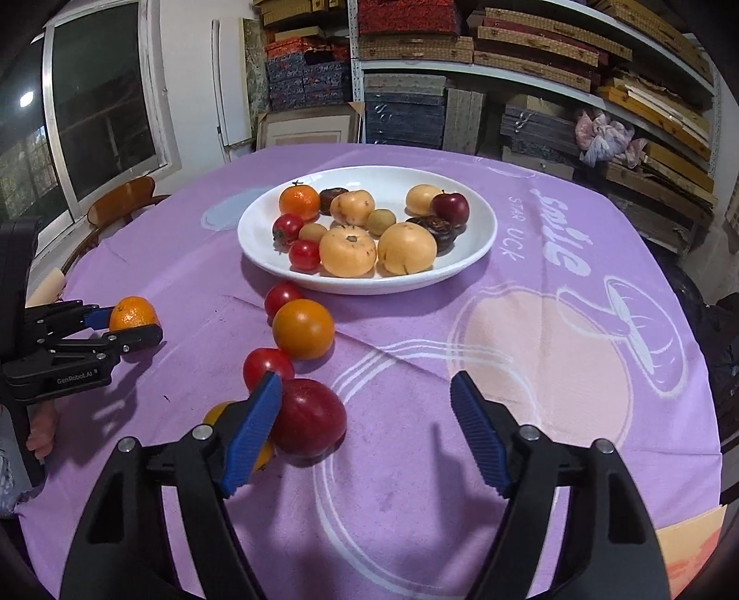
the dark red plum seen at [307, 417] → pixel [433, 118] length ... 53.8 in
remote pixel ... not visible
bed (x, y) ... not in frame
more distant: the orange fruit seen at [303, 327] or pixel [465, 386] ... the orange fruit seen at [303, 327]
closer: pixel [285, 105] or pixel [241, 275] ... pixel [241, 275]
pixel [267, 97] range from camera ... 51.9 in
